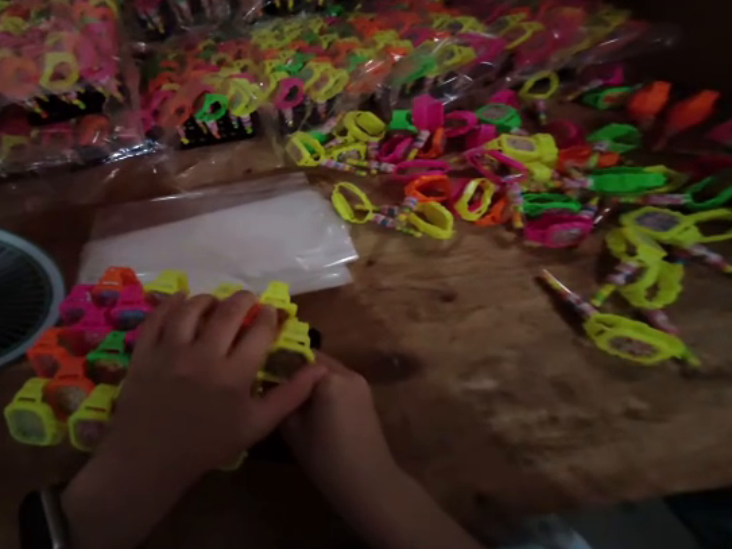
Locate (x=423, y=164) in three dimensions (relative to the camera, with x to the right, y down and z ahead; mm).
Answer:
(66, -163, 476)

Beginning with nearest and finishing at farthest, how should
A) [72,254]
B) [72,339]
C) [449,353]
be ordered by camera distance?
[72,339] < [449,353] < [72,254]

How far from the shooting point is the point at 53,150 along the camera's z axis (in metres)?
0.419

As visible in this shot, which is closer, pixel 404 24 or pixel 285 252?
pixel 285 252

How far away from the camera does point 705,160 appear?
0.495m

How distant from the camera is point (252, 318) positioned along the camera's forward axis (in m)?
0.260

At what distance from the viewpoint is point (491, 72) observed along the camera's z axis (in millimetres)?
519

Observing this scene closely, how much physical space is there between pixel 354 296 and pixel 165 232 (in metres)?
0.226

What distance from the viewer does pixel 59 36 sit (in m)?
0.298

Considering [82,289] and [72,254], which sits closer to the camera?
[82,289]

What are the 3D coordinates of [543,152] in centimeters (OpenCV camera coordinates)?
(18.5, -17.2, 46.4)

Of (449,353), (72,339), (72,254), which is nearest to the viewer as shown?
(72,339)

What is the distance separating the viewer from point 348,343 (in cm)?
40.2

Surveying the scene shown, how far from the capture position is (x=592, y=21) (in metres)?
0.480

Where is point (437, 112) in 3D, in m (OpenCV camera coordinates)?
(0.086, -0.248, 0.473)

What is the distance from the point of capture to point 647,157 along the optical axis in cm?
51.4

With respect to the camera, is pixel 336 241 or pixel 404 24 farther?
pixel 404 24

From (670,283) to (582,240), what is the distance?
0.074 metres

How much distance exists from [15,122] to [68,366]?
39.8cm

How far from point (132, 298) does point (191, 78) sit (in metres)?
0.367

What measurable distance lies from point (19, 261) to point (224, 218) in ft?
0.664

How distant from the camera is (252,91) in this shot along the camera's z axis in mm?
435

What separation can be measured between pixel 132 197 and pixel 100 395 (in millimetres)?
305
